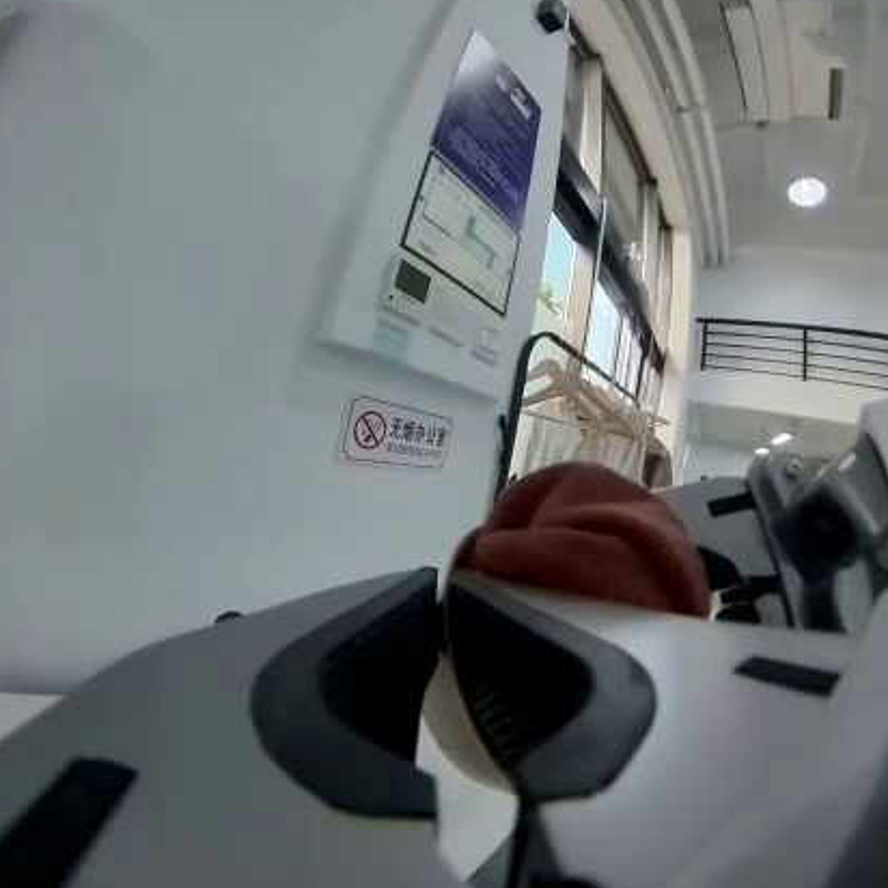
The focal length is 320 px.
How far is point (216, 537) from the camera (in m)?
0.394
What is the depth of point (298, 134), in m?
0.376
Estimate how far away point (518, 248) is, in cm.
69.3
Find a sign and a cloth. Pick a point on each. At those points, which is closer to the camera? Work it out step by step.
Sign: pixel (384, 434), depth ≈ 57.5 cm
Cloth: pixel (643, 548), depth ≈ 8.9 cm
Comparison: 8.9 < 57.5
Closer: cloth
